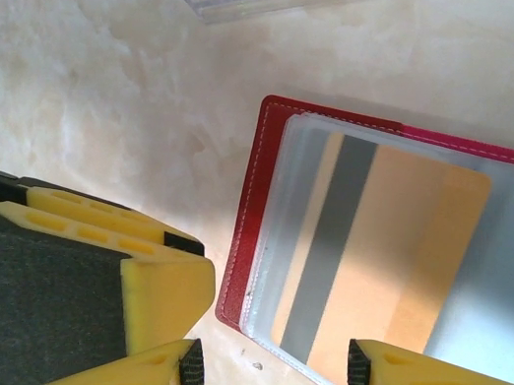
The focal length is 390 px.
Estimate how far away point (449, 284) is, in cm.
12.1
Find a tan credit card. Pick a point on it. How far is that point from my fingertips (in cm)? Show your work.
Where the fingertips would meet: pixel (276, 358), depth ≈ 9.3 cm
Tan credit card: pixel (393, 215), depth ≈ 12.9 cm
Ahead = object depth − fingertip depth = 12.9 − 9.3 = 3.6 cm
Right of the fingertips ≈ 3.9 cm
Down from the fingertips ≈ -3.4 cm
Straight-line distance = √(ahead² + right² + down²) = √(3.6² + 3.9² + (-3.4)²) = 6.3 cm
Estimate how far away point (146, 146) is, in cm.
21.4
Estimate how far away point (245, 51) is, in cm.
17.2
